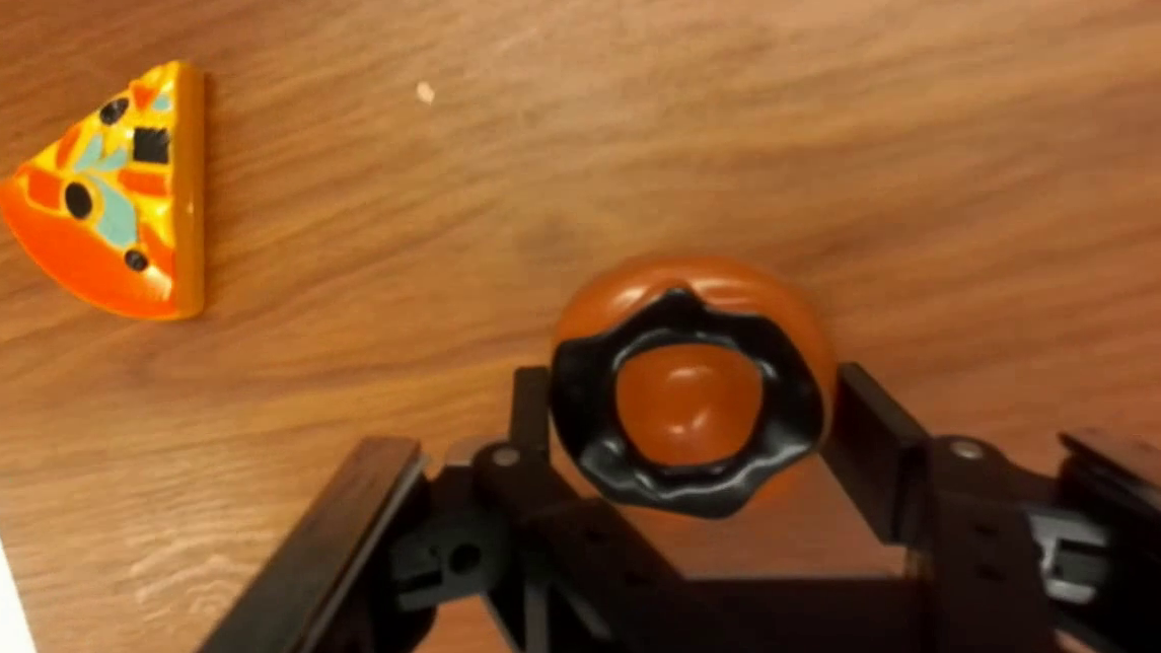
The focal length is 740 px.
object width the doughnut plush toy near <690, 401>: 60 mm.
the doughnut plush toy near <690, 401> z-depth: 158 mm.
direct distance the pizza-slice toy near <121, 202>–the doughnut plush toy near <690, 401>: 167 mm.
